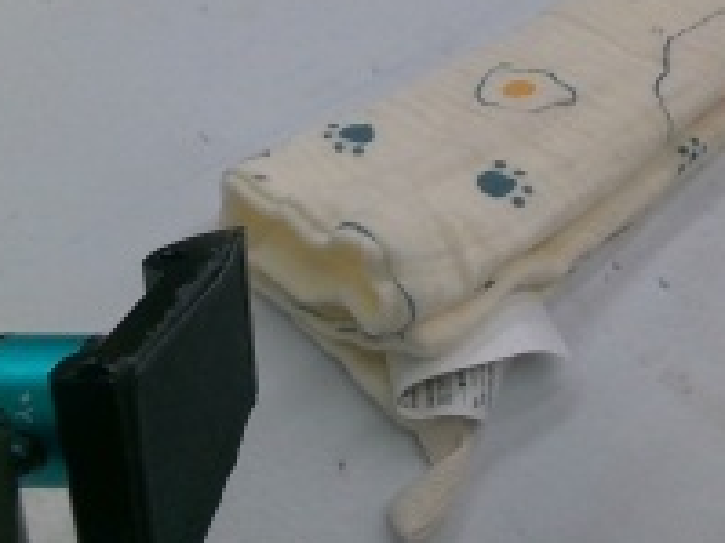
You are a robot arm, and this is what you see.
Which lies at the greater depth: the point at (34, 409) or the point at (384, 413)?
The point at (384, 413).
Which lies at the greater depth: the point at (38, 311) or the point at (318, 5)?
The point at (318, 5).
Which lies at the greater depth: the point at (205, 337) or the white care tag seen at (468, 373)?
The white care tag seen at (468, 373).
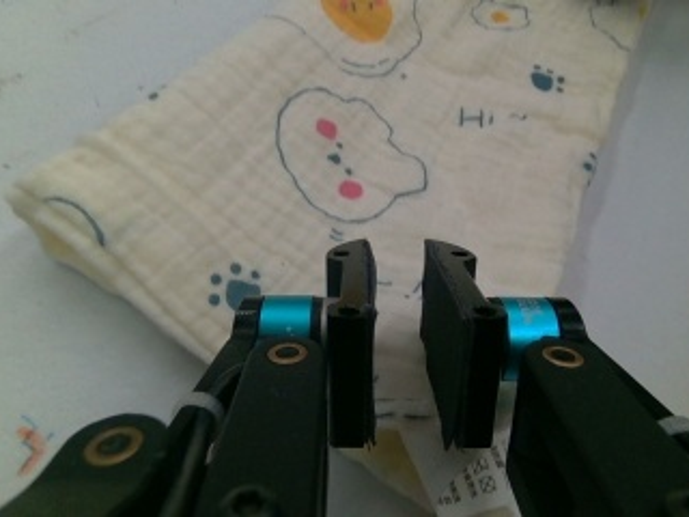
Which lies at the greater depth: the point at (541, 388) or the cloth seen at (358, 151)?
The cloth seen at (358, 151).
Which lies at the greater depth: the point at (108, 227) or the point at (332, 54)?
The point at (332, 54).
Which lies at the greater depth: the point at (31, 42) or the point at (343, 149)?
The point at (31, 42).
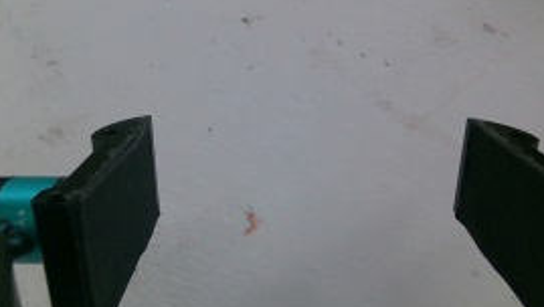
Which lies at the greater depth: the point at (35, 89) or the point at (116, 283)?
The point at (35, 89).
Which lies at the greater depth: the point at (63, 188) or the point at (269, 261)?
The point at (269, 261).
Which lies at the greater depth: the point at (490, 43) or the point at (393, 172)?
The point at (490, 43).
